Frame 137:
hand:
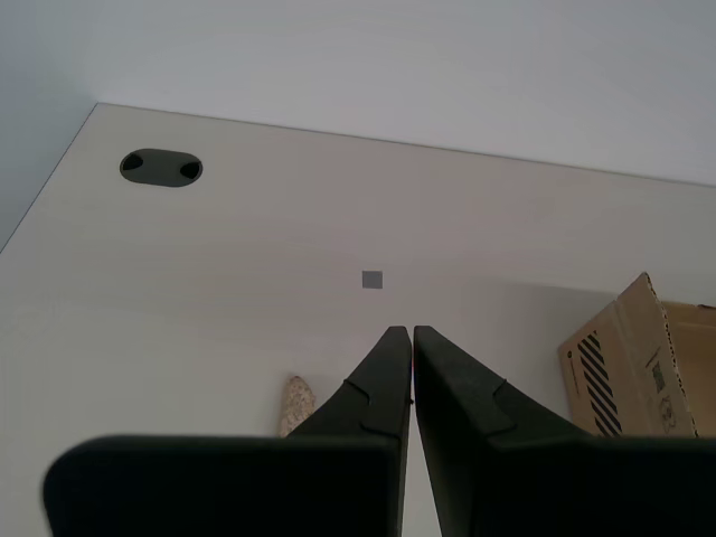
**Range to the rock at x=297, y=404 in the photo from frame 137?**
As far as I can tell, the rock at x=297, y=404 in the photo from frame 137 is 40.2 cm from the camera.

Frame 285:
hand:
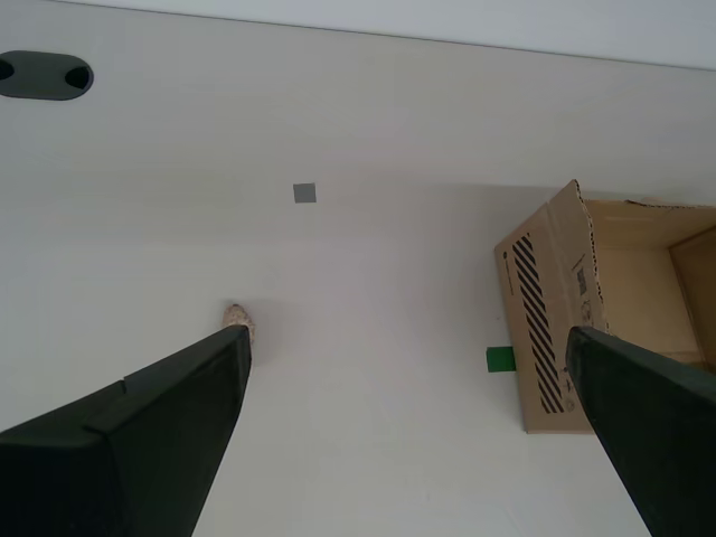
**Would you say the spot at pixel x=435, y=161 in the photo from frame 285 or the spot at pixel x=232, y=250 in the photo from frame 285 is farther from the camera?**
When the spot at pixel x=435, y=161 in the photo from frame 285 and the spot at pixel x=232, y=250 in the photo from frame 285 are compared by camera distance, the farther is the spot at pixel x=435, y=161 in the photo from frame 285.

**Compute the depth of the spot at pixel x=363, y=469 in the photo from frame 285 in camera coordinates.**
Along the camera's viewing axis, the spot at pixel x=363, y=469 in the photo from frame 285 is 38.8 cm out.

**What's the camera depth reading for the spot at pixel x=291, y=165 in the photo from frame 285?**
Looking through the camera, the spot at pixel x=291, y=165 in the photo from frame 285 is about 47.9 cm away.

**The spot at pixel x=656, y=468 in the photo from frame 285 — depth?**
The camera is separated from the spot at pixel x=656, y=468 in the photo from frame 285 by 7.9 cm.

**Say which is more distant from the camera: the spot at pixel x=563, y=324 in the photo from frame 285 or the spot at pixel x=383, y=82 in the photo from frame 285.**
Of the spot at pixel x=563, y=324 in the photo from frame 285 and the spot at pixel x=383, y=82 in the photo from frame 285, the one sitting further away is the spot at pixel x=383, y=82 in the photo from frame 285.

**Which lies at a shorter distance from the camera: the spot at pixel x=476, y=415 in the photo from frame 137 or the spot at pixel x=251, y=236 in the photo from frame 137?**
Between the spot at pixel x=251, y=236 in the photo from frame 137 and the spot at pixel x=476, y=415 in the photo from frame 137, the nearer to the camera turns out to be the spot at pixel x=476, y=415 in the photo from frame 137.

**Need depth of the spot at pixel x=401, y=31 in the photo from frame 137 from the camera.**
Along the camera's viewing axis, the spot at pixel x=401, y=31 in the photo from frame 137 is 50.3 cm out.

